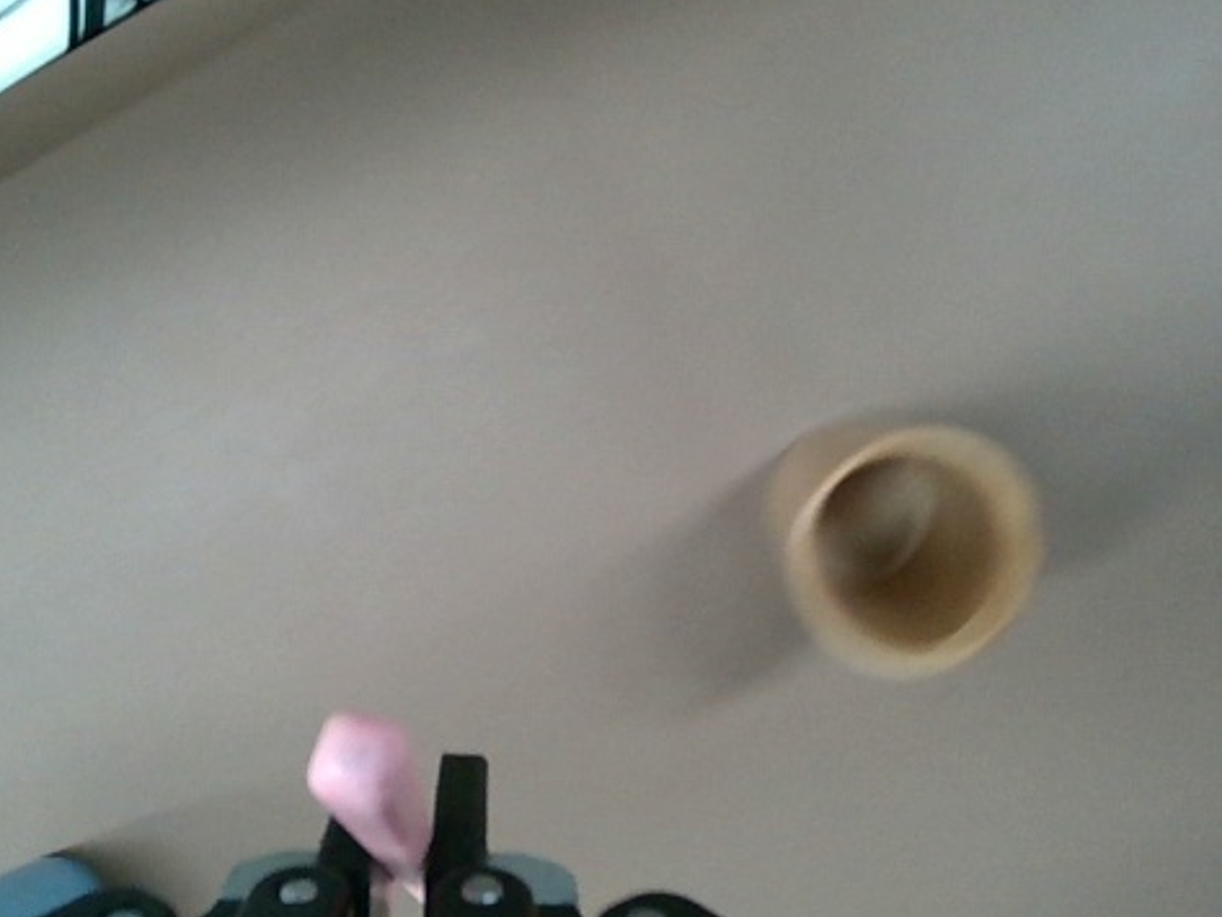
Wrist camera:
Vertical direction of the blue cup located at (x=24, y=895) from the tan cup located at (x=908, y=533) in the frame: down
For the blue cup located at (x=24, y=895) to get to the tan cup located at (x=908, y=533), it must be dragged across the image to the right.
